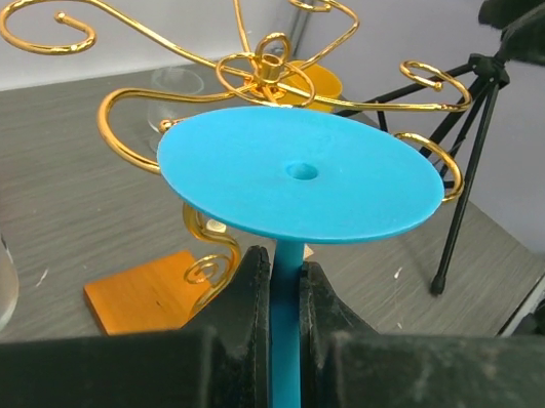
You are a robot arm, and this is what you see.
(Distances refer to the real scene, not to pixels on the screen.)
Operator: For the log: distance between the point at x=533, y=234 and the point at x=293, y=43?
Robot: 66.2cm
Operator: Which one is deeper in the image, the point at x=29, y=231 or the point at x=468, y=49?
Robot: The point at x=468, y=49
Operator: Report the depth value at the point at x=293, y=43.
Robot: 104.2cm
